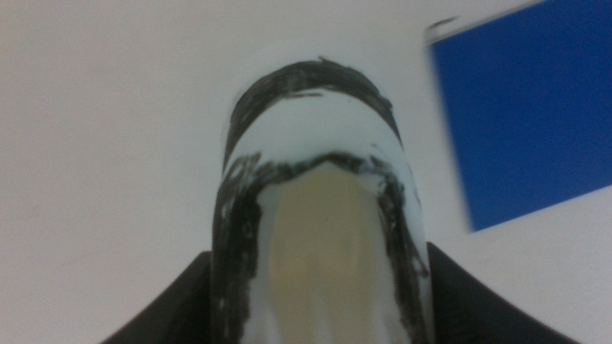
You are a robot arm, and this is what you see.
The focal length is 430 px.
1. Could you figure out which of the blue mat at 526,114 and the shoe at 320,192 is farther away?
The blue mat is more distant.
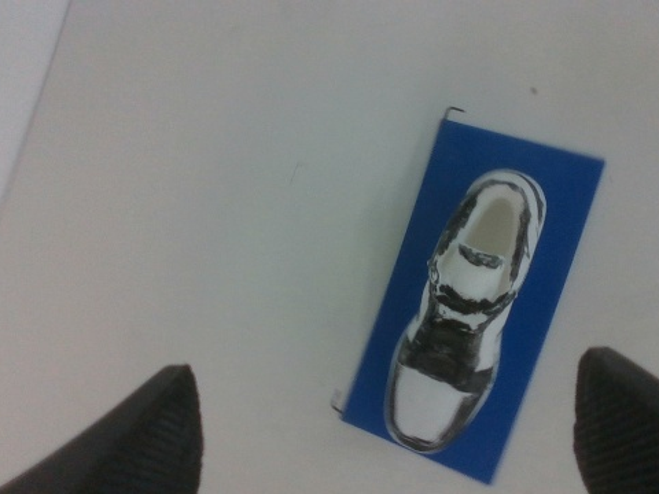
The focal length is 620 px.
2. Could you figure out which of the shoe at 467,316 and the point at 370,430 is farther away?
The point at 370,430 is more distant.
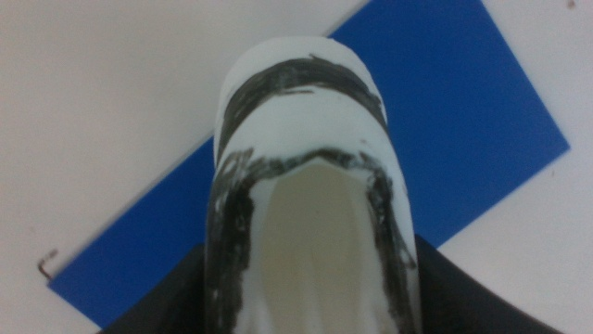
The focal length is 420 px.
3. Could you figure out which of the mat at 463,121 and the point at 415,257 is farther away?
The mat at 463,121 is more distant.
